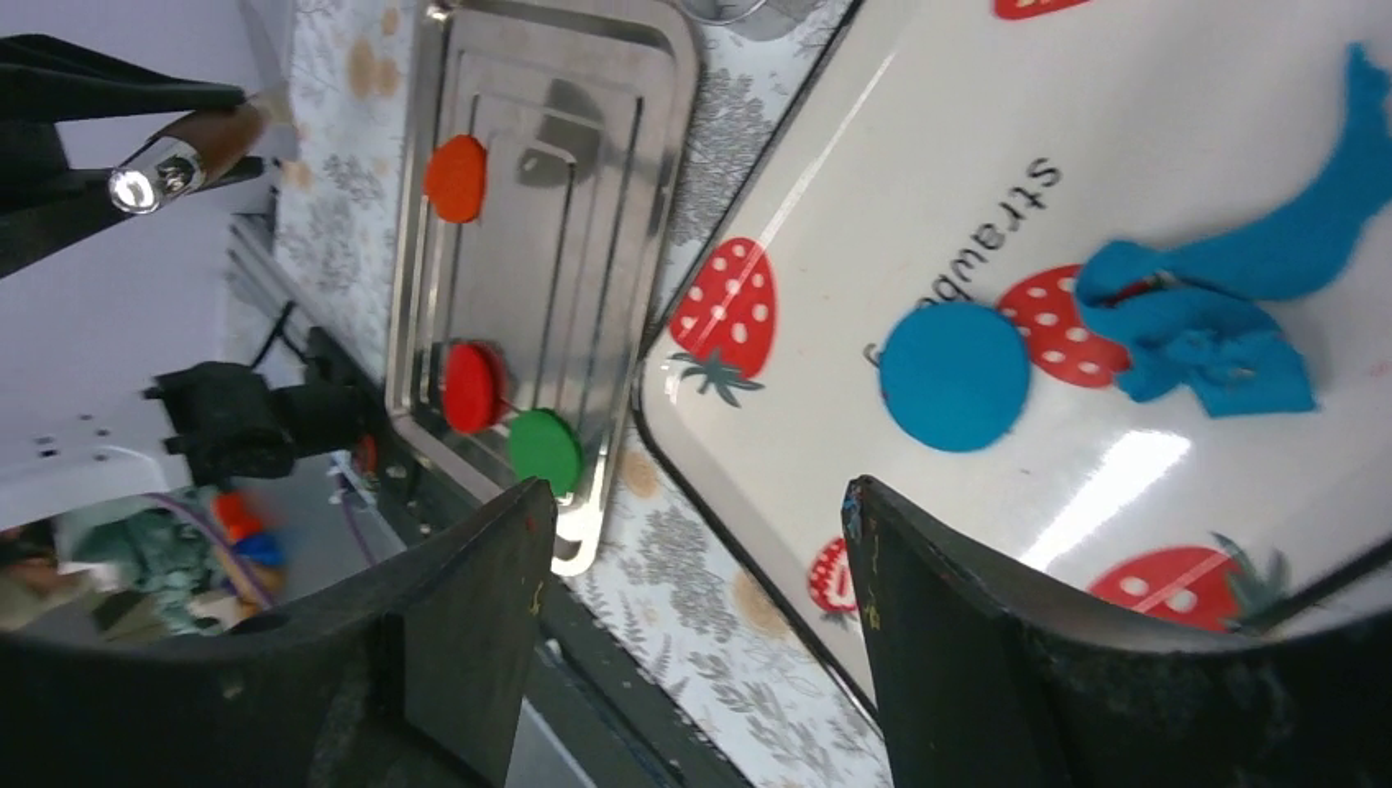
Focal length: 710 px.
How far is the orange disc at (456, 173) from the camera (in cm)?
47.3
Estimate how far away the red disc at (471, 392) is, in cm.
51.9
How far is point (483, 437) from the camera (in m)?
0.527
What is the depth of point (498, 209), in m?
0.476
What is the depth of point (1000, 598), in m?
0.081
